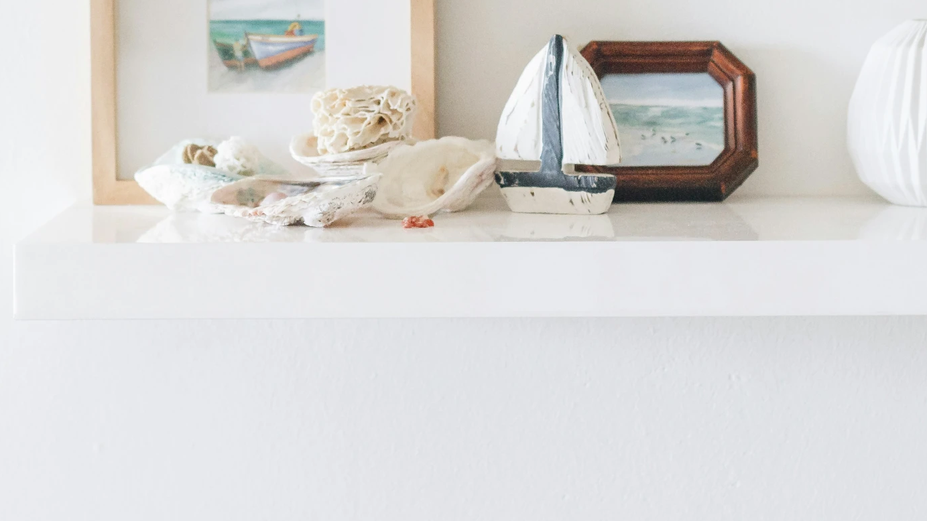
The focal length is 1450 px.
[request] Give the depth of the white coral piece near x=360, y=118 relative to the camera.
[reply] 841mm.
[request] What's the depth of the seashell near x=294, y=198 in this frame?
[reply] 805mm.
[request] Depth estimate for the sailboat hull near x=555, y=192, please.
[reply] 853mm.
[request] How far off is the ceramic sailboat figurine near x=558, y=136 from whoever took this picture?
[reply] 846mm.
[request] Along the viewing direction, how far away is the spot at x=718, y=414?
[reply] 946mm.
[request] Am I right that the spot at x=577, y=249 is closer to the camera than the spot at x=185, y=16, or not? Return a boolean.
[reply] True
